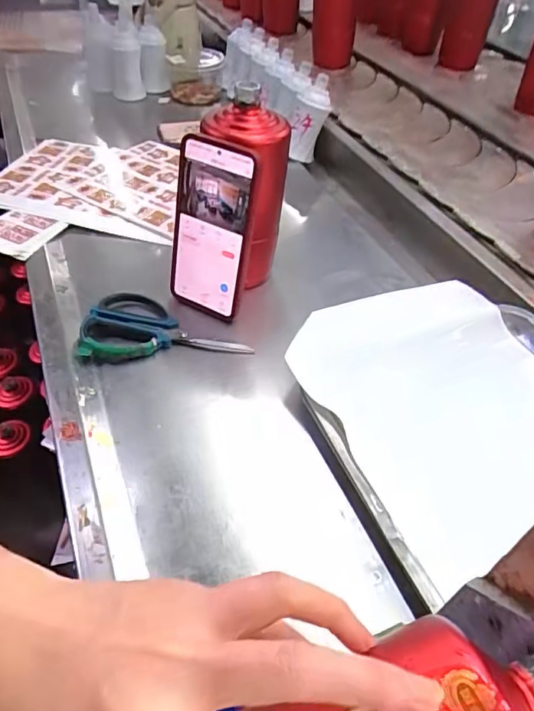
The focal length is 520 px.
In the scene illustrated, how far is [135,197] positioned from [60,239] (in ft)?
0.413

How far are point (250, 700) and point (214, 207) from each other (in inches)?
15.86

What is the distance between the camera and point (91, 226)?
64.3 cm

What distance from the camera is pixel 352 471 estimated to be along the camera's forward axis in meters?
0.398

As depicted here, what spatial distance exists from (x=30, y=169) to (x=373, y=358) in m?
0.564

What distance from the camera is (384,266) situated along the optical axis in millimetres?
627

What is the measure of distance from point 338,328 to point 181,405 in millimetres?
167

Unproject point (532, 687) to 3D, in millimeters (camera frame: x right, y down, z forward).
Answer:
(109, 137, 215)

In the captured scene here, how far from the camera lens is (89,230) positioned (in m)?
0.635

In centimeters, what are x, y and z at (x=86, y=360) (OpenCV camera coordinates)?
(-16.9, 0.4, 47.8)

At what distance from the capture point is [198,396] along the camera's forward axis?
465 mm

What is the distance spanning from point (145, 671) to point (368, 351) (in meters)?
0.372

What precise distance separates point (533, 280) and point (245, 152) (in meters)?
0.357

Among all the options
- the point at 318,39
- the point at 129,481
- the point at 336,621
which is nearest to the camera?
the point at 336,621

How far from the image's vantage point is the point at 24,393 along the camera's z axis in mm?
984

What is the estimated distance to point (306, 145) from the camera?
857 mm

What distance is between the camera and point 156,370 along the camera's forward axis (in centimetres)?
48.3

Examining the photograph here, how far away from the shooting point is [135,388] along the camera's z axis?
0.464 m

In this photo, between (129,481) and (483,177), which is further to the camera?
(483,177)

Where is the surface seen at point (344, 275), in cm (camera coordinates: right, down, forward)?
(9.2, -9.6, 61.8)

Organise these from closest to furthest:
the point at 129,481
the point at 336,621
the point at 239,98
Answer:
the point at 336,621, the point at 129,481, the point at 239,98

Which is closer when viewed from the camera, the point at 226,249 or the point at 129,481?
the point at 129,481

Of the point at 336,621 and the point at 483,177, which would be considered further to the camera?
the point at 483,177
